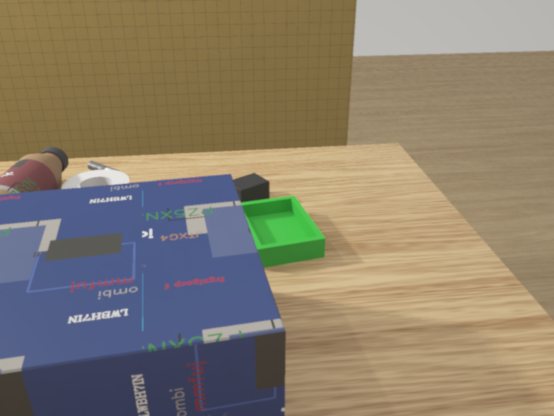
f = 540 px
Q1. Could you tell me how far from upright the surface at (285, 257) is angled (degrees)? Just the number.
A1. 0

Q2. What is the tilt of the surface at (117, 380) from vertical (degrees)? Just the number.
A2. 0

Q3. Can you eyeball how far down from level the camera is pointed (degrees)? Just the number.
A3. 28

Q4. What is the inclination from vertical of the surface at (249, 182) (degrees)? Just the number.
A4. 88

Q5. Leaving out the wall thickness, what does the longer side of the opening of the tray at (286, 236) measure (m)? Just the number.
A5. 0.07

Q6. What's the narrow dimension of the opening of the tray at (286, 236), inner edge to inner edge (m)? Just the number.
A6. 0.05

